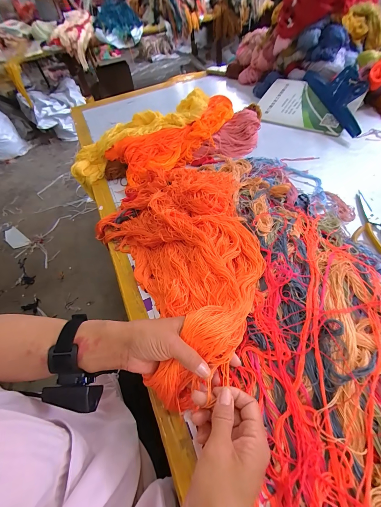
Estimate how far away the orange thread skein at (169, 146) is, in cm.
64.8
